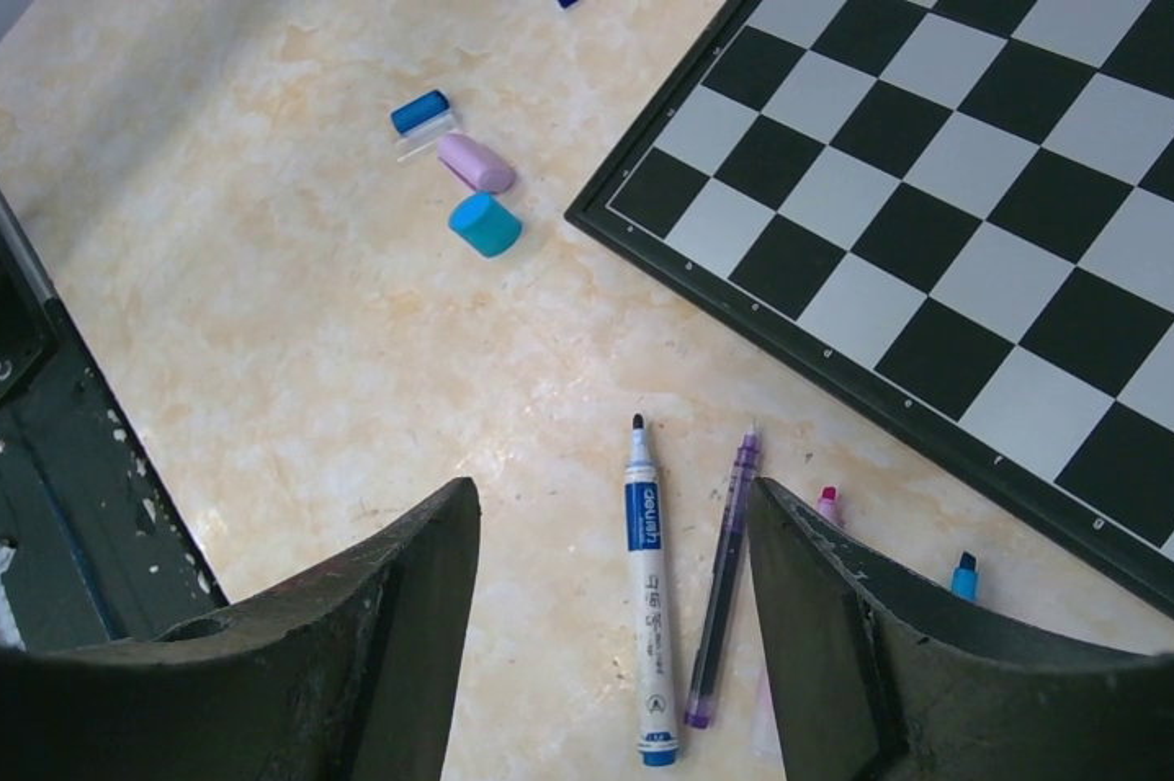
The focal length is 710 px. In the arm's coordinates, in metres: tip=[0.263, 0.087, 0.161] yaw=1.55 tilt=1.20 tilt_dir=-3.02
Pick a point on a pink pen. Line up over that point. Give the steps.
Pink pen: at (828, 494)
Going straight down, the gripper lands at: (743, 554)
Error right in the image ≈ 0.036 m
Error up in the image ≈ 0.021 m
Image right, in the arm's axes = (cos(yaw), sin(yaw)) = (cos(1.55), sin(1.55)) = (0.021, 1.000)
Image up, in the arm's axes = (-sin(yaw), cos(yaw)) = (-1.000, 0.021)
Move = error right * image right + error up * image up = 0.036 * (0.021, 1.000) + 0.021 * (-1.000, 0.021) = (-0.020, 0.036) m
Goal = tip + move = (0.263, 0.087) + (-0.020, 0.036) = (0.243, 0.123) m
Distance to move = sqrt((-0.020)^2 + 0.036^2) = 0.041 m
Lined up before moving (within 0.02 m)? 0.041 >= 0.02, so no
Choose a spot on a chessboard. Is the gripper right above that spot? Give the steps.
Chessboard: at (981, 195)
Going straight down, the gripper lands at: (743, 554)
Error right in the image ≈ 0.102 m
Error up in the image ≈ 0.130 m
Image right, in the arm's axes = (cos(yaw), sin(yaw)) = (cos(1.55), sin(1.55)) = (0.021, 1.000)
Image up, in the arm's axes = (-sin(yaw), cos(yaw)) = (-1.000, 0.021)
Move = error right * image right + error up * image up = 0.102 * (0.021, 1.000) + 0.130 * (-1.000, 0.021) = (-0.128, 0.105) m
Goal = tip + move = (0.263, 0.087) + (-0.128, 0.105) = (0.135, 0.192) m
Distance to move = sqrt((-0.128)^2 + 0.105^2) = 0.166 m
Lined up (within 0.02 m)? 0.166 >= 0.02, so no
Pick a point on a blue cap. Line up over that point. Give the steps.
Blue cap: at (486, 224)
Going straight down, the gripper lands at: (743, 554)
Error right in the image ≈ -0.115 m
Error up in the image ≈ 0.159 m
Image right, in the arm's axes = (cos(yaw), sin(yaw)) = (cos(1.55), sin(1.55)) = (0.021, 1.000)
Image up, in the arm's axes = (-sin(yaw), cos(yaw)) = (-1.000, 0.021)
Move = error right * image right + error up * image up = -0.115 * (0.021, 1.000) + 0.159 * (-1.000, 0.021) = (-0.161, -0.112) m
Goal = tip + move = (0.263, 0.087) + (-0.161, -0.112) = (0.102, -0.025) m
Distance to move = sqrt((-0.161)^2 + (-0.112)^2) = 0.196 m
Lined up before moving (within 0.02 m)? 0.196 >= 0.02, so no
